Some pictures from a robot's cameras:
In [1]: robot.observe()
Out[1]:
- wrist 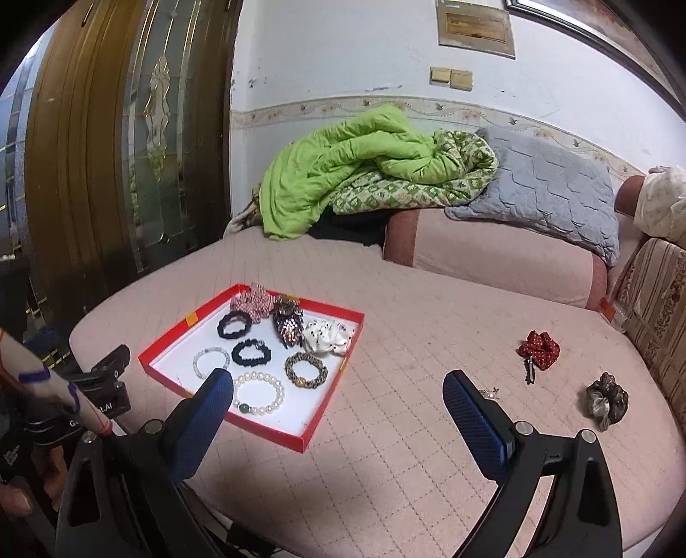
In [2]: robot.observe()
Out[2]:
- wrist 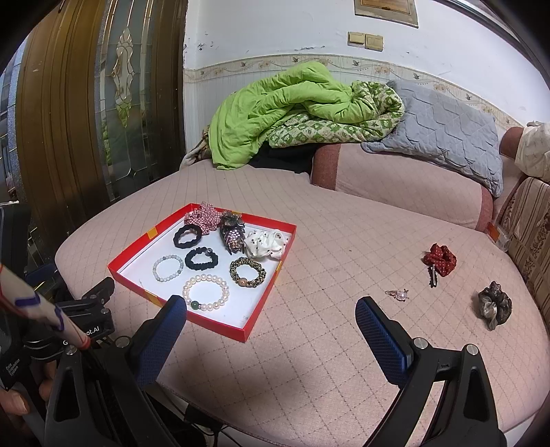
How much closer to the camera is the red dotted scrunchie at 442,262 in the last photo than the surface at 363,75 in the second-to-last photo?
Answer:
46.0 centimeters
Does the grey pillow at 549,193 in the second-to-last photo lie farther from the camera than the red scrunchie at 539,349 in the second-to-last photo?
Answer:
Yes
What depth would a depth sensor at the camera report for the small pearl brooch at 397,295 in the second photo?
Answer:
30.5 centimeters
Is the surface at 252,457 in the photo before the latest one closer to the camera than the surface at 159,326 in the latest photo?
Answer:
No
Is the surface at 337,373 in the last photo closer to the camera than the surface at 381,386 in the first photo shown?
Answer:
Yes
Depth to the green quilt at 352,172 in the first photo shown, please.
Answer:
82.2 centimeters
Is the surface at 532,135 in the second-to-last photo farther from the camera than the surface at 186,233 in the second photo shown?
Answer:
Yes
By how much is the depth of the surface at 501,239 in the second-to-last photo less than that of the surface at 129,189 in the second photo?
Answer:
26.2 centimeters
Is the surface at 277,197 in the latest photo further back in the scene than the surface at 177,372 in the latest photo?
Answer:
Yes
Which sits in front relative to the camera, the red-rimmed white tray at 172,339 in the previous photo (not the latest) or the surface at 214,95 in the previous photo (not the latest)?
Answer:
The red-rimmed white tray at 172,339 in the previous photo (not the latest)
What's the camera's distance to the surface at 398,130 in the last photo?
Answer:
57.9 centimeters
